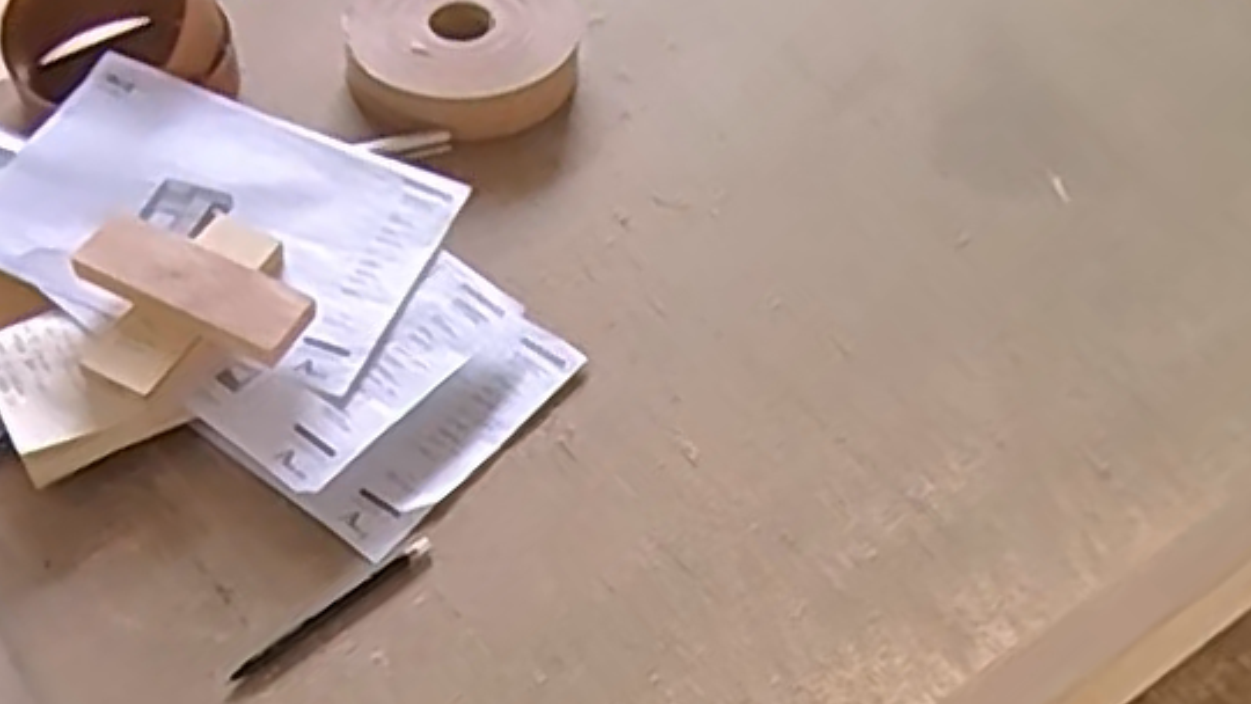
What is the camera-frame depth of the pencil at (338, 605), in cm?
73.6
